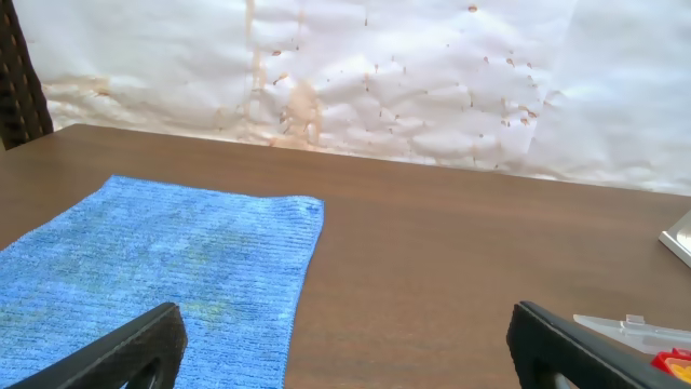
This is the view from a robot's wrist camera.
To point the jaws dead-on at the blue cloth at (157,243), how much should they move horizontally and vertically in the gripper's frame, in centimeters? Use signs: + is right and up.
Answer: [-20.9, -13.8]
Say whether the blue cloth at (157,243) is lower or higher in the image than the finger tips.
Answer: higher
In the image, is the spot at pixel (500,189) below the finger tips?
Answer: no
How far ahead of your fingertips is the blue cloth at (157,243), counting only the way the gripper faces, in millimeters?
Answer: 227
